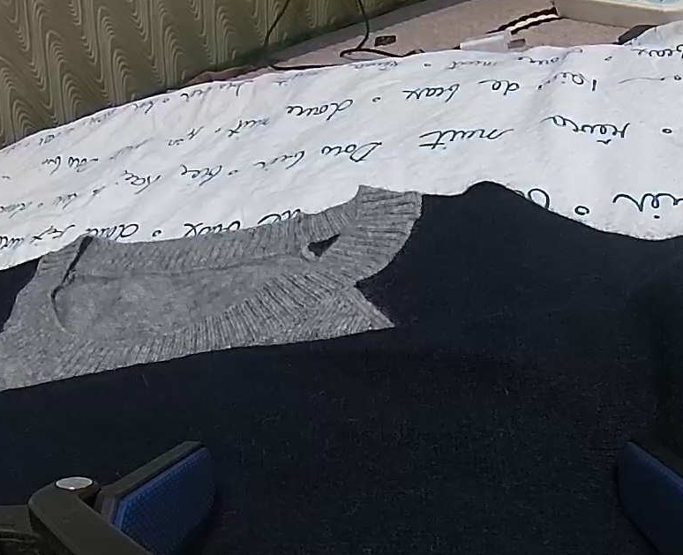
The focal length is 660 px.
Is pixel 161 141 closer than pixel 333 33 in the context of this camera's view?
Yes

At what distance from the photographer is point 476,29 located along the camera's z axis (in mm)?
732

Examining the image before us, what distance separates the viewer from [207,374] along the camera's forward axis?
17.0cm

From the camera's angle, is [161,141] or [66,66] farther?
[66,66]

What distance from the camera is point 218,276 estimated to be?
263 millimetres

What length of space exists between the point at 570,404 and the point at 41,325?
0.768ft

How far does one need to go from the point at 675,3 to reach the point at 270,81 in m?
0.404

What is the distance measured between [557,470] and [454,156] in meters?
0.187

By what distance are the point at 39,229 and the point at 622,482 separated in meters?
0.392

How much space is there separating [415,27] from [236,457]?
79.4 cm

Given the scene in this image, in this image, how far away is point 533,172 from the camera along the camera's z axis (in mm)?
258

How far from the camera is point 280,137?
15.07 inches

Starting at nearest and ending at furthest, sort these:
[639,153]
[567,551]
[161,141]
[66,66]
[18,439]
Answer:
[567,551], [18,439], [639,153], [161,141], [66,66]

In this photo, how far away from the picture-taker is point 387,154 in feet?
1.034

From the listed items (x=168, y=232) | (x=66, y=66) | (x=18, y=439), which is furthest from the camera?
(x=66, y=66)

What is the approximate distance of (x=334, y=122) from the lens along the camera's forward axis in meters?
0.377

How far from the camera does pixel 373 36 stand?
87.3 cm

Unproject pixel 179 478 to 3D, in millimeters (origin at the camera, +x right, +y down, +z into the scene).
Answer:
(-32, 38, 118)

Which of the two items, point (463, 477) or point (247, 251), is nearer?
point (463, 477)

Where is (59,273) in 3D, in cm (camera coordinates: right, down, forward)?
(-14.6, -0.3, 31.7)

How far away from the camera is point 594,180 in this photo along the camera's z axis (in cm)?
24.2

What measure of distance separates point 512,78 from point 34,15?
2.348 ft

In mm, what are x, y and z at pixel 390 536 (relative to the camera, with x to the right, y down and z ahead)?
(9, 50, 121)
